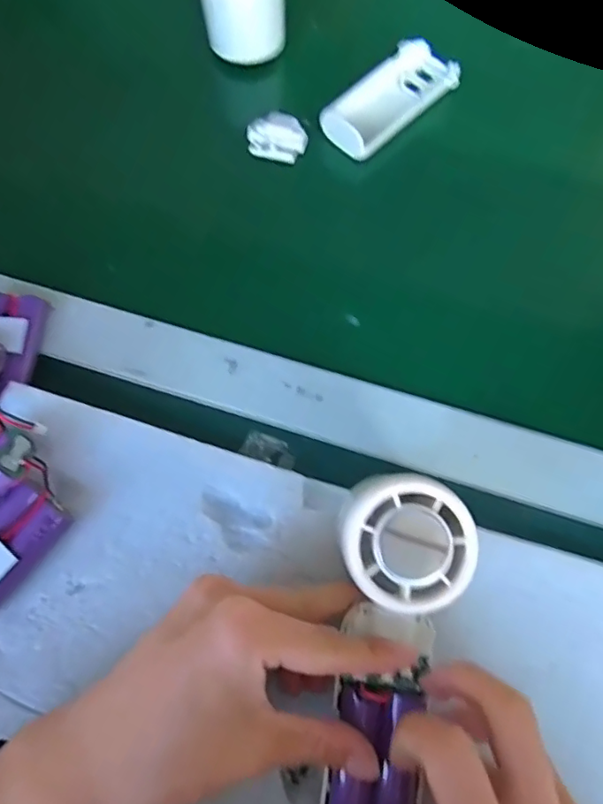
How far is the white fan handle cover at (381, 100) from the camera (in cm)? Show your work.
Opposite edges: (343, 153), (451, 60)
Actual span ≈ 10.1 cm
Apparent span = √((451 - 343)² + (153 - 60)²) = 143 px
Focal length ≈ 540 px
Distance from the camera = focal length × actual span / apparent span = 540 × 10.1 / 143 = 38.1 cm
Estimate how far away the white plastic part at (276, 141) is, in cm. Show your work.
Opposite edges: (246, 138), (307, 138)
Actual span ≈ 4.3 cm
Apparent span = 307 - 246 = 61 px
Distance from the camera = focal length × actual span / apparent span = 540 × 4.3 / 61 = 38.1 cm
